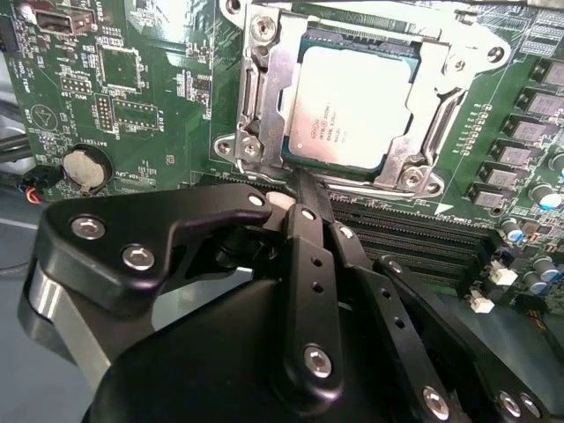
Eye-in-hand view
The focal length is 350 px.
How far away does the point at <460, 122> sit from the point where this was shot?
around 13.9 cm

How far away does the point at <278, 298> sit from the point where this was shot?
around 8.2 cm

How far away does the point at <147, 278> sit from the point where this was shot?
around 6.7 cm

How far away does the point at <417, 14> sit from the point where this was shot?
around 11.8 cm

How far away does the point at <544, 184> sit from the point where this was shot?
around 14.9 cm

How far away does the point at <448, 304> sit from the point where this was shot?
around 18.8 cm

